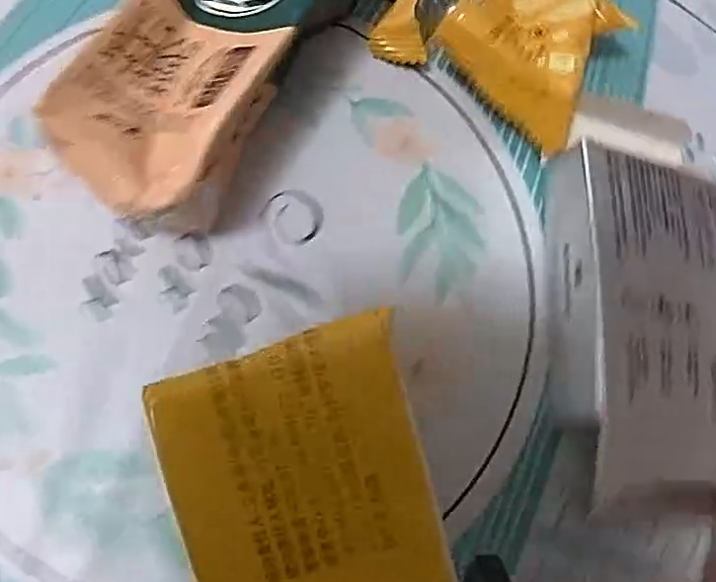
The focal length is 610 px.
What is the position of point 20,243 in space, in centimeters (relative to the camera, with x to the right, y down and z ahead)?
(-9.5, -1.7, 15.4)

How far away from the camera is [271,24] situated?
15.7cm

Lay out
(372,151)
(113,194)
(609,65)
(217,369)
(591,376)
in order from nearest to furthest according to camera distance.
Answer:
1. (217,369)
2. (113,194)
3. (591,376)
4. (372,151)
5. (609,65)

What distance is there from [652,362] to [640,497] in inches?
1.52

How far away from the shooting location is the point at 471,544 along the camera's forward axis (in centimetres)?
15.3

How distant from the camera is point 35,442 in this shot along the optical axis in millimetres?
139

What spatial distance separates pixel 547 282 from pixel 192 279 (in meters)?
0.10

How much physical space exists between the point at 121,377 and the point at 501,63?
0.15 metres

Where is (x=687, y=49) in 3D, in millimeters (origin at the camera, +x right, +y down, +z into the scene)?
(149, -119, 237)

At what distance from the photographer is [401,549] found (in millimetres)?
90

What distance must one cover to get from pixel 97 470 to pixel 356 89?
137 millimetres

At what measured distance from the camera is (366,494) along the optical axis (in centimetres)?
9.1

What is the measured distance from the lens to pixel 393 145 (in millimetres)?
185

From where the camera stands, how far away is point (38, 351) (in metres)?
0.15

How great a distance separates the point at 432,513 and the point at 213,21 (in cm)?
13.8

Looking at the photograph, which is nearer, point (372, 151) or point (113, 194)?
point (113, 194)

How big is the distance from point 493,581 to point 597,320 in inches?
3.47

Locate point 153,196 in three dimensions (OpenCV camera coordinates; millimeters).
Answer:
(-48, -24, 138)

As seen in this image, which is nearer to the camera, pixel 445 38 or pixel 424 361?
pixel 424 361

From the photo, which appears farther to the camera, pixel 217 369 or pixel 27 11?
pixel 27 11

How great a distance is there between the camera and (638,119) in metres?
0.20

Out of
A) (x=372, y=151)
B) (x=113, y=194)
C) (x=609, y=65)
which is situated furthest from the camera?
(x=609, y=65)

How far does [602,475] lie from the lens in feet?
0.48
